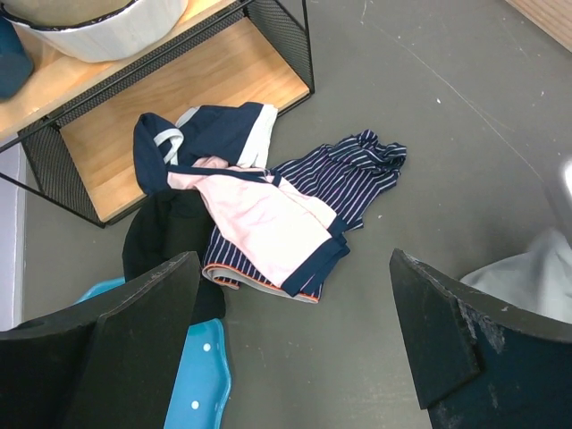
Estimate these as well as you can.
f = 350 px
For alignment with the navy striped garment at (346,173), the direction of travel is right.
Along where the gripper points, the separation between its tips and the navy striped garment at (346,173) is 18.6 centimeters.
